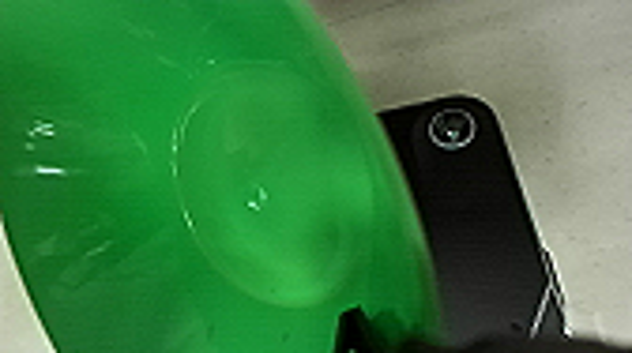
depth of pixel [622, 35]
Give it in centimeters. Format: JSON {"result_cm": 65.1}
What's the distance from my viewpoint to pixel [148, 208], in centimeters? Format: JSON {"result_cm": 18.5}
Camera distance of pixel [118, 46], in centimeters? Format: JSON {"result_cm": 16.2}
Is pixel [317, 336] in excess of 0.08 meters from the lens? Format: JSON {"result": true}
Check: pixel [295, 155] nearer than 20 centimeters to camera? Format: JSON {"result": true}
